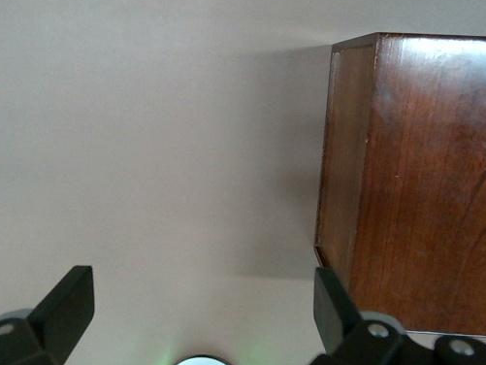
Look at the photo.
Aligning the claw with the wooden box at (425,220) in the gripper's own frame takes 0.232 m right and 0.045 m down.
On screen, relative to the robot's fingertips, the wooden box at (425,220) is higher.
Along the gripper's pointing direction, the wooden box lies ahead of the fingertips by 0.251 m.
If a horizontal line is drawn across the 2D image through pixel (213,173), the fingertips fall below it.
